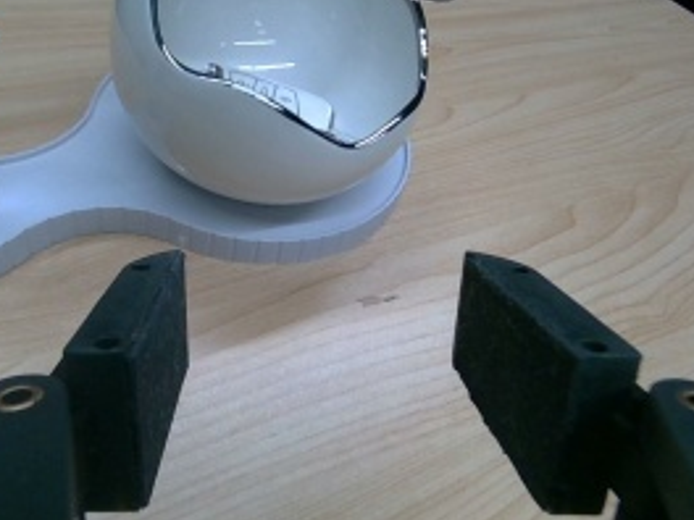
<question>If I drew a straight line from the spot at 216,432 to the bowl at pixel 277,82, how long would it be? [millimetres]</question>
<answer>Around 173 mm, point to point.</answer>
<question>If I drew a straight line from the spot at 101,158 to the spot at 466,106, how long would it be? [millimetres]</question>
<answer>Around 235 mm, point to point.</answer>
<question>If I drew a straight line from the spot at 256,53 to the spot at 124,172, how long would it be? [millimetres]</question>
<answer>Around 88 mm, point to point.</answer>
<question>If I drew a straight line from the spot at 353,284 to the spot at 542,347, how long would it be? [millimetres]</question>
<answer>Around 183 mm, point to point.</answer>
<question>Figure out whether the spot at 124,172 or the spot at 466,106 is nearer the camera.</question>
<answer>That's the spot at 124,172.</answer>
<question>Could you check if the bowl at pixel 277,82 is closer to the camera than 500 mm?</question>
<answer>Yes.</answer>
